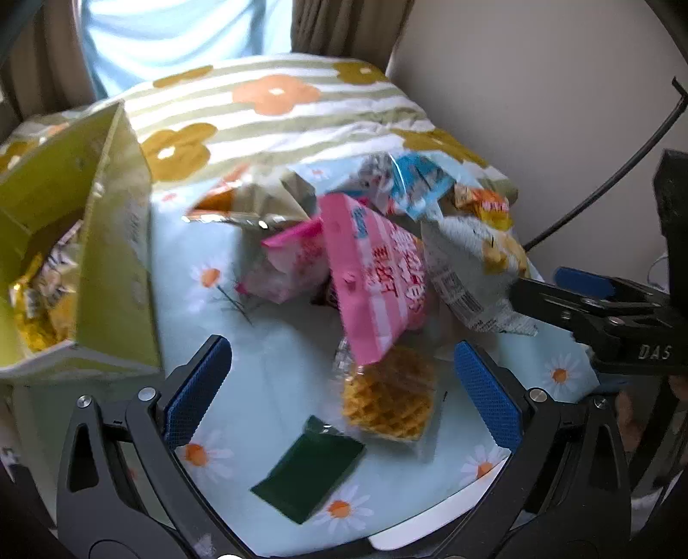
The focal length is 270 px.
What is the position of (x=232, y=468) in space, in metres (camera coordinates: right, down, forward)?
(-0.090, 0.165, 0.151)

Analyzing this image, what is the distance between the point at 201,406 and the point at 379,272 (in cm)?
12.9

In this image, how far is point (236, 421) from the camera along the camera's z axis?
0.173m

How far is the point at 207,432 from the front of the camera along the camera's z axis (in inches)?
6.38

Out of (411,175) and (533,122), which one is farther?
(533,122)

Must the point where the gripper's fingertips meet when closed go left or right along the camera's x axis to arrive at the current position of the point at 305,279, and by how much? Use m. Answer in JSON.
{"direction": "left", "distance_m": 0.029}

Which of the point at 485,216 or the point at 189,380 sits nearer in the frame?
the point at 189,380

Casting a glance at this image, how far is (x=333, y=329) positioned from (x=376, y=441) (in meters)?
0.107

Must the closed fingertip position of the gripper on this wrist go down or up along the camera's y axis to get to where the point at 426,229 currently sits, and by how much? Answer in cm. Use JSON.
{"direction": "up", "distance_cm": 5.6}

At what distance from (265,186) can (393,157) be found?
130 mm

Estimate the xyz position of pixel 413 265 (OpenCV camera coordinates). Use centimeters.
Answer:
(4.6, 0.1, 17.5)

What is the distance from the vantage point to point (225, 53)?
914mm

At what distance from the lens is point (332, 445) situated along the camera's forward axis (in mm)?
175

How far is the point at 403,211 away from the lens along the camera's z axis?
0.221 m

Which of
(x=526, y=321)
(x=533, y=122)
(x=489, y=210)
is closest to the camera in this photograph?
(x=526, y=321)

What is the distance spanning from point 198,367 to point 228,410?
0.438 ft

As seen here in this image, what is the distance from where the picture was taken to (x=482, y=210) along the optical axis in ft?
0.800

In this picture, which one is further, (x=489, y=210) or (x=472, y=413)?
(x=489, y=210)

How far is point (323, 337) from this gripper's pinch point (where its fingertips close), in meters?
0.097

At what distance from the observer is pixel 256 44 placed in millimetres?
948

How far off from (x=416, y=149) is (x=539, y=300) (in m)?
0.573

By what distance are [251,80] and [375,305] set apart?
94.2 centimetres

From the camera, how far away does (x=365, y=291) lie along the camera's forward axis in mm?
167

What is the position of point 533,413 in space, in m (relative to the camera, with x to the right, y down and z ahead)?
(0.057, 0.045, 0.054)

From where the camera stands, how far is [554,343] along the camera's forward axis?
0.237 metres

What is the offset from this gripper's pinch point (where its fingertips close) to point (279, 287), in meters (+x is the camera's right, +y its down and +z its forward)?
(-0.050, -0.017, 0.068)

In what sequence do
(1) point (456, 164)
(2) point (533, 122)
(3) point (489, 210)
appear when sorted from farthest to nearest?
(2) point (533, 122)
(1) point (456, 164)
(3) point (489, 210)
